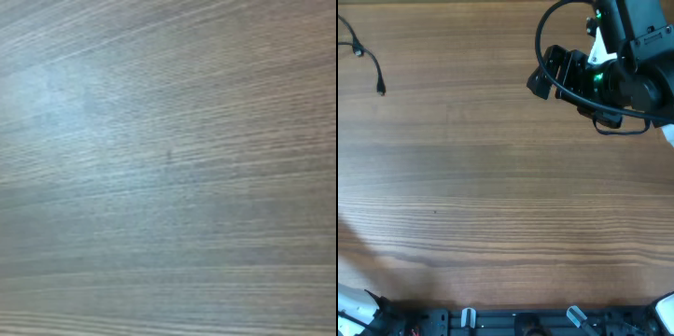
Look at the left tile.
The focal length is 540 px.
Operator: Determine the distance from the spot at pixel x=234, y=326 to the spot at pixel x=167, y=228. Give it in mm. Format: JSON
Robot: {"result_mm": 90}
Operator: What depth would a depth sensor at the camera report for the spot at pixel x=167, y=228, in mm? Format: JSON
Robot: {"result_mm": 424}
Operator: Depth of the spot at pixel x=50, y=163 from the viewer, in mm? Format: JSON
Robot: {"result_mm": 464}
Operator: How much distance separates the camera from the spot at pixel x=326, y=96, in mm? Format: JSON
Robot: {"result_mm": 375}
